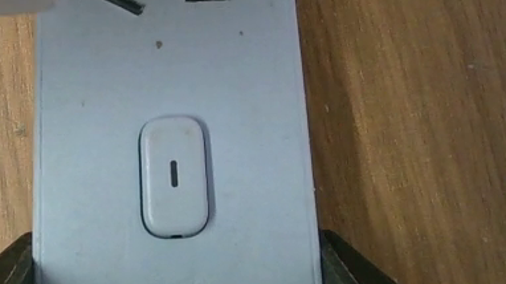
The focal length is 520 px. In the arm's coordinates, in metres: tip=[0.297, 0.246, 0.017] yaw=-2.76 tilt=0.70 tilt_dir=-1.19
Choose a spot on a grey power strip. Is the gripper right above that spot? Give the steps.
Grey power strip: at (179, 280)
Going straight down, the gripper lands at: (179, 261)
Gap right in the image: about 0.000 m
Gap up in the image: about -0.001 m
Image right, in the arm's axes = (cos(yaw), sin(yaw)) = (cos(-2.76), sin(-2.76)) = (-0.928, -0.372)
Image up, in the arm's axes = (-sin(yaw), cos(yaw)) = (0.372, -0.928)
Move = gap right * image right + gap up * image up = 0.000 * (-0.928, -0.372) + (-0.001) * (0.372, -0.928) = (0.000, 0.001) m
Goal = tip + move = (0.297, 0.246) + (0.000, 0.001) = (0.297, 0.247) m
Distance to move = sqrt(0.000^2 + 0.001^2) = 0.001 m
Lined up (within 0.02 m)? 0.001 < 0.02, so yes
